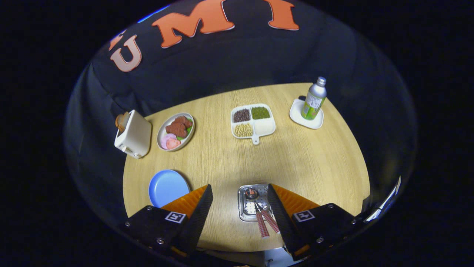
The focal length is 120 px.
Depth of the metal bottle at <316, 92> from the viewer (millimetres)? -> 287 mm
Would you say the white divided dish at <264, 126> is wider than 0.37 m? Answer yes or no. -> no
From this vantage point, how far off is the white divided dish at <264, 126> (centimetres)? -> 42.1 cm
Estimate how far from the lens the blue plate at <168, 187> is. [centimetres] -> 35.0 cm
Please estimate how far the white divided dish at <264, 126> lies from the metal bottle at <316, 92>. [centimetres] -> 22.7 cm
